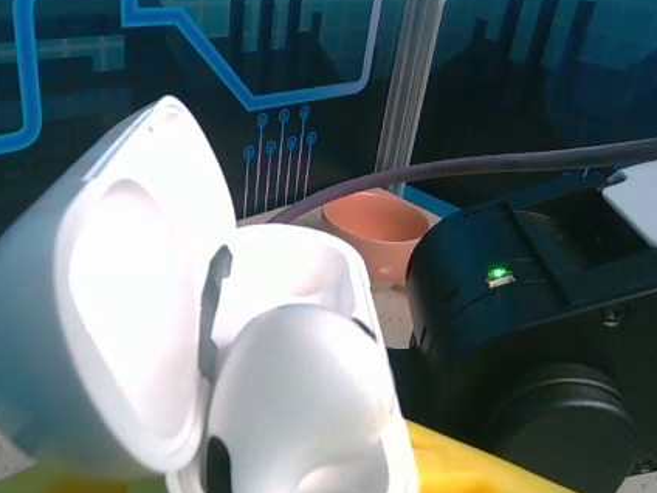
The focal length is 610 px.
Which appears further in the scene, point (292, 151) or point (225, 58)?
point (292, 151)

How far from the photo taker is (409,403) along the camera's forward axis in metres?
0.195

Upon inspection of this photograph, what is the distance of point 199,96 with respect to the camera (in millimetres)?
654

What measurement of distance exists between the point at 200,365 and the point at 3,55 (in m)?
0.529

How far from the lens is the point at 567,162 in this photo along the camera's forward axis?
195 millimetres

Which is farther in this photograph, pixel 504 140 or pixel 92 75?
pixel 504 140

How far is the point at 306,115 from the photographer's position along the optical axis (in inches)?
31.14

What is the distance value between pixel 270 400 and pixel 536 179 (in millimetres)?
820

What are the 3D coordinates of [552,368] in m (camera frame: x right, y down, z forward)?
(0.052, 0.028, 0.148)

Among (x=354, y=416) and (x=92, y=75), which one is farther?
(x=92, y=75)

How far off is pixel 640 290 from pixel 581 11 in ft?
2.250

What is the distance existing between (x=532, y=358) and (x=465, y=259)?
0.040 metres

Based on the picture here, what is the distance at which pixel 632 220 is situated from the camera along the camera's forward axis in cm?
16.6

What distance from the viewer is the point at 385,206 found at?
2.287 feet

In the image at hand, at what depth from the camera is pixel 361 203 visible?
69.4cm

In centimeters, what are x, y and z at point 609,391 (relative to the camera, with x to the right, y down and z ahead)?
(6.4, 3.3, 14.6)

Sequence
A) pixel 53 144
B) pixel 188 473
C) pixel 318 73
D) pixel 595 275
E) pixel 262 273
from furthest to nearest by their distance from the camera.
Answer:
pixel 318 73 > pixel 53 144 > pixel 595 275 > pixel 262 273 > pixel 188 473

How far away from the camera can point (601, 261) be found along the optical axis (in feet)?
0.547

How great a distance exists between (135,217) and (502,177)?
84.2cm

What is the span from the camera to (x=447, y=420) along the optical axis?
0.158m

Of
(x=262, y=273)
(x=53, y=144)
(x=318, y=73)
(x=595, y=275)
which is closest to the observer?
(x=262, y=273)

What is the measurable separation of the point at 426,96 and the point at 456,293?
77.0 cm

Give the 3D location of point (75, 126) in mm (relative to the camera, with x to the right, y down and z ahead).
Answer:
(-245, -116, 558)
